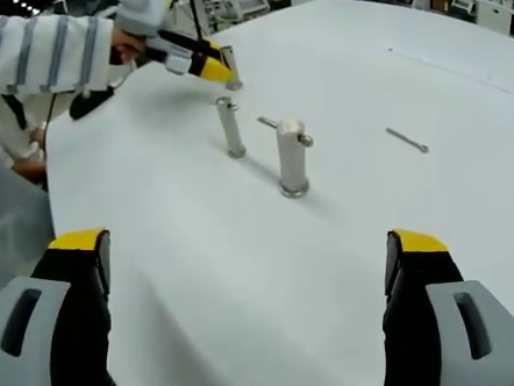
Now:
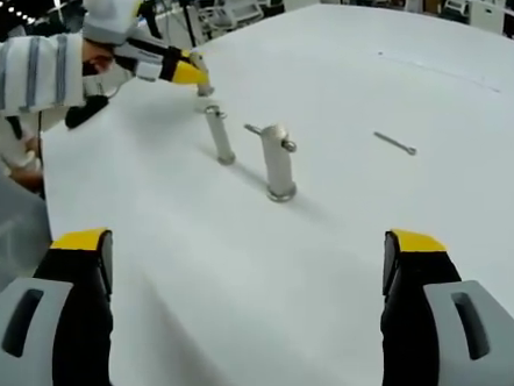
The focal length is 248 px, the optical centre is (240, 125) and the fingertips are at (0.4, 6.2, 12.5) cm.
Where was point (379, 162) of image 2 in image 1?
[390, 158]
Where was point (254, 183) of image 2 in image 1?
[265, 177]
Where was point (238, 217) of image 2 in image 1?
[249, 214]
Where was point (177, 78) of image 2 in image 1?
[205, 74]
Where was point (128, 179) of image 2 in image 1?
[134, 172]
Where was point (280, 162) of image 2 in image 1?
[295, 156]
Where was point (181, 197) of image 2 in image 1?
[190, 191]
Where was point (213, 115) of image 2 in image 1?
[224, 107]
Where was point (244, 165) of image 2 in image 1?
[255, 159]
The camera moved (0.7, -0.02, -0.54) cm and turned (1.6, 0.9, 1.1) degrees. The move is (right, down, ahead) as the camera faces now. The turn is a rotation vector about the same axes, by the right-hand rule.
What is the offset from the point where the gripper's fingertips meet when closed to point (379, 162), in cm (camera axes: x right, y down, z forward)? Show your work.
Same point in image 1: (390, 158)
Lens distortion: too large to triangulate
Depth ~ 20.8 cm
Right of the camera ~ 13.3 cm
Down from the camera ~ 3.5 cm
Offset = (right, down, depth) - fingertips = (13.3, 3.5, 20.8) - (0.4, 6.2, 12.5) = (12.9, -2.7, 8.3) cm
Would closing now pinch that exact spot? no
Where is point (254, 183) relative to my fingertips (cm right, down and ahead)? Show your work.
Same point in image 1: (265, 177)
Lens distortion: small
Without the rotation = (265, 177) rotated by (-1.6, -0.9, -1.1) degrees = (262, 184)
Parallax in x = 262 - 254 = 8 px, too small to triangulate
Depth ~ 22.3 cm
Right of the camera = (x - centre x) * depth / focal length = (254 - 240) * 22.3 / 248 = 1.3 cm
Down from the camera = (y - centre y) * depth / focal length = (183 - 125) * 22.3 / 248 = 5.2 cm
Offset = (right, down, depth) - fingertips = (1.3, 5.2, 22.3) - (0.4, 6.2, 12.5) = (0.9, -1.0, 9.8) cm
Would closing now pinch that exact spot? no
